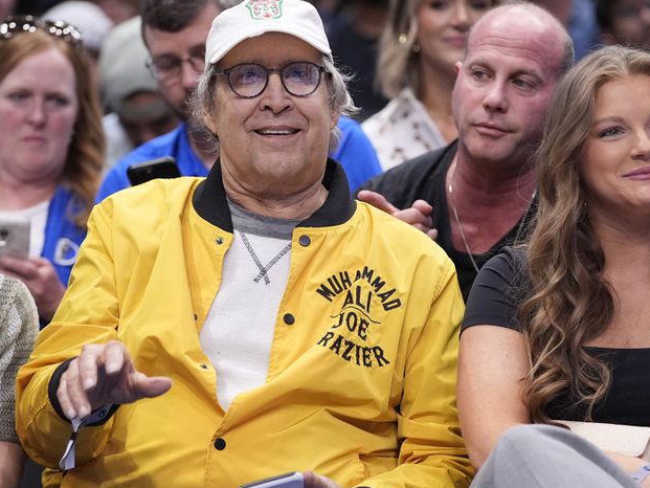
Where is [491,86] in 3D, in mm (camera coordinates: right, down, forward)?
(497, -471, 8072)

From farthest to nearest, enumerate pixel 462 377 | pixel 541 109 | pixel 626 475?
pixel 541 109 → pixel 462 377 → pixel 626 475

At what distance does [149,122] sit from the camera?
443 inches

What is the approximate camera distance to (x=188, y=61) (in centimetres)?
952

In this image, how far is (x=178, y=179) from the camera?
7123mm

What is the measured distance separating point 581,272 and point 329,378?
31.3 inches

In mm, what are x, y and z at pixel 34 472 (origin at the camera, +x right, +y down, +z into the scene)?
(-775, 609, 7188)

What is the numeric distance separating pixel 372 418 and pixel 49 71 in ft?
11.9

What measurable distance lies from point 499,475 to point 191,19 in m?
4.12

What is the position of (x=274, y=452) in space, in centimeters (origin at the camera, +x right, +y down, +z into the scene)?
(-12, 50, 643)

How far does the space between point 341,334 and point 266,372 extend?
0.21 m

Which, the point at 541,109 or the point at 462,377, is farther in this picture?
the point at 541,109

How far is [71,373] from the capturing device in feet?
19.2

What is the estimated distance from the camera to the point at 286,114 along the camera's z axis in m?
6.85

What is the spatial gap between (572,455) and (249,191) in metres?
1.72

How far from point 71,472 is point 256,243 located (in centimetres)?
78

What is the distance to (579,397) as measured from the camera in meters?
6.57

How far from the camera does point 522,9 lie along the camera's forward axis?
27.3 ft

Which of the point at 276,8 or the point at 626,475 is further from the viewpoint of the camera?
the point at 276,8

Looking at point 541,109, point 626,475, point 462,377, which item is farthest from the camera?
point 541,109

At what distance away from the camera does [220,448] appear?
251 inches

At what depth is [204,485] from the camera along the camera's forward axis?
632cm

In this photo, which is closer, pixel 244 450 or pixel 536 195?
pixel 244 450
